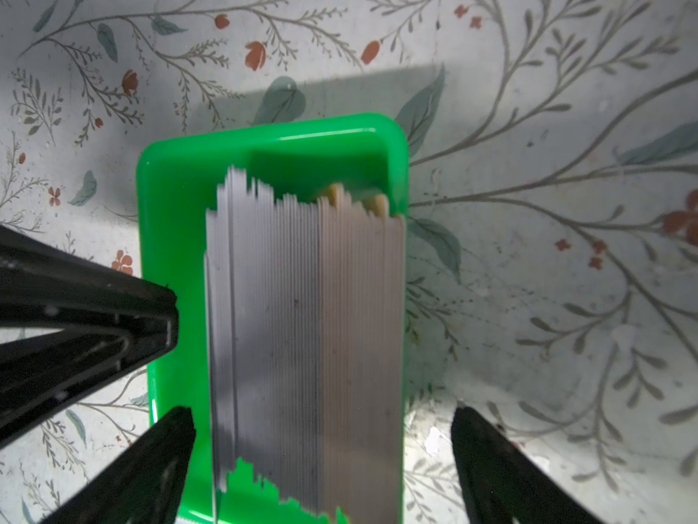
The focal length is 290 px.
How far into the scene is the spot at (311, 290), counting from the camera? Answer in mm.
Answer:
80 mm
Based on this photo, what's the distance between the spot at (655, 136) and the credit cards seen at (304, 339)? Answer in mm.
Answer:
121 mm
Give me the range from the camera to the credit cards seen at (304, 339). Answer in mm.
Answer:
81 mm
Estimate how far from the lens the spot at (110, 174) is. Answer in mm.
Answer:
155 mm
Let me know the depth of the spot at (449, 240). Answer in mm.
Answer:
115 mm
